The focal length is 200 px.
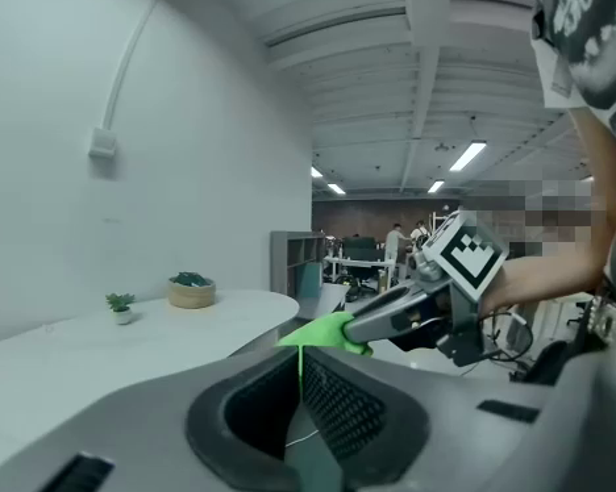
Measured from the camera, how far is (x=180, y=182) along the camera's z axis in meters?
0.778

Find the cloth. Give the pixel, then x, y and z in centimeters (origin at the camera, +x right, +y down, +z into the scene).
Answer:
(325,332), at (2.2, 10.2, 22.3)

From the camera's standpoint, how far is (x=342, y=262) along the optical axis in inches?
145.53

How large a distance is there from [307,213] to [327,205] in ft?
10.337

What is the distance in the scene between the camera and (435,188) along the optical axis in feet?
14.575

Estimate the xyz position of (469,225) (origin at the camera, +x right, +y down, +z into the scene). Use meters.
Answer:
(0.158, -0.020, 0.166)

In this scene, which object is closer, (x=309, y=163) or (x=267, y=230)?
(x=267, y=230)

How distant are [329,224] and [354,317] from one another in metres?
4.942

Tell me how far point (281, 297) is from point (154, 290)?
1.779 ft

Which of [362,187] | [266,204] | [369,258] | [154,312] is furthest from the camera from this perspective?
[362,187]

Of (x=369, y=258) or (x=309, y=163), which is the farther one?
(x=369, y=258)

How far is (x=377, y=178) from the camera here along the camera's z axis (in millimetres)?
4764

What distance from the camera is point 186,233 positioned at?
2.715ft

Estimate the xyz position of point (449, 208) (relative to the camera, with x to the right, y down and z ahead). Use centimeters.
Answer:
(386.5, -101.8, 478.4)

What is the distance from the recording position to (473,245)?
16.1cm

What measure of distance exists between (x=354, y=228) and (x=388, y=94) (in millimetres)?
3522

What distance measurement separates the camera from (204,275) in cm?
93.8

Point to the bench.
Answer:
(71, 354)

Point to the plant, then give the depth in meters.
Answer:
(120, 303), 0.431 meters

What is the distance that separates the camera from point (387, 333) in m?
0.200
